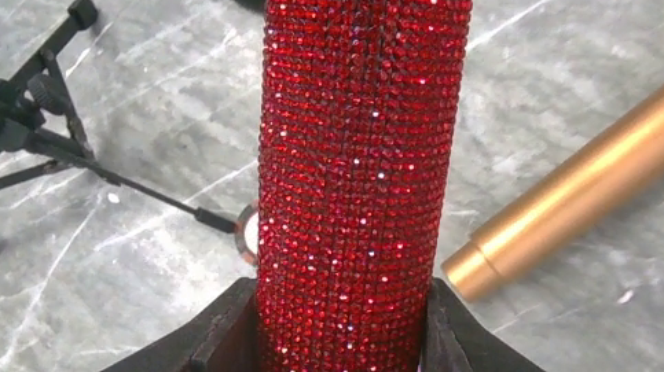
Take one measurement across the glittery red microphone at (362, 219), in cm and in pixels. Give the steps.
Actual span: about 3.4 cm
Endpoints: (259, 217), (438, 222)
Span in pixels = sqrt((438 - 259)^2 + (222 - 217)^2) = 179 px
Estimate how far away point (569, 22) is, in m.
0.32
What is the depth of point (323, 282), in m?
0.11
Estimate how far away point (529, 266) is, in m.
0.28
